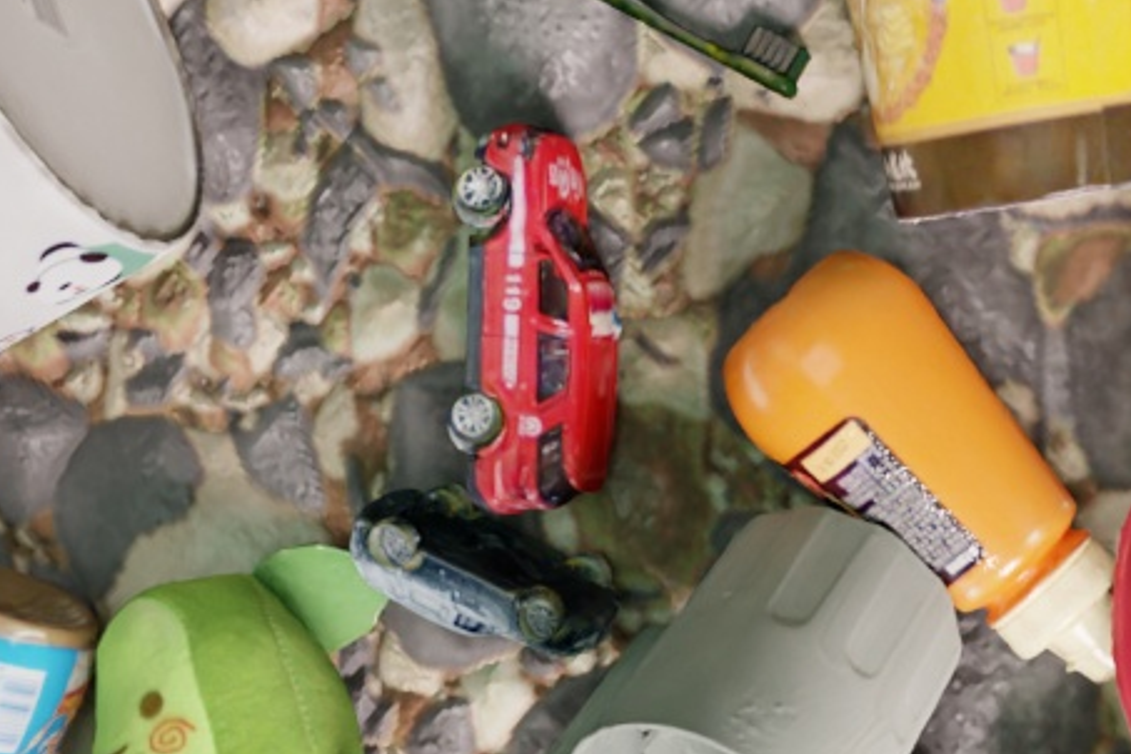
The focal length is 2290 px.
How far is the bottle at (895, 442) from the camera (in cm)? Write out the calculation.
Edges: (759, 317), (1114, 672)
Real span ≈ 15.0 cm
Span in pixels = √((1114 - 759)² + (672 - 317)²) = 502 px
Distance from the camera = focal length · real span / span in pixels = 2290 · 15.0 / 502 = 68.4 cm
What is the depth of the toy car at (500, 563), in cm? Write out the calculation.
Edges: (356, 520), (610, 634)
Real span ≈ 9.0 cm
Span in pixels = √((610 - 356)² + (634 - 520)²) = 278 px
Distance from the camera = focal length · real span / span in pixels = 2290 · 9.0 / 278 = 74.1 cm
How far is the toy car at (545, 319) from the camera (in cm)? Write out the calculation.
Edges: (540, 129), (528, 513)
Real span ≈ 12.0 cm
Span in pixels = √((540 - 528)² + (513 - 129)²) = 384 px
Distance from the camera = focal length · real span / span in pixels = 2290 · 12.0 / 384 = 71.6 cm
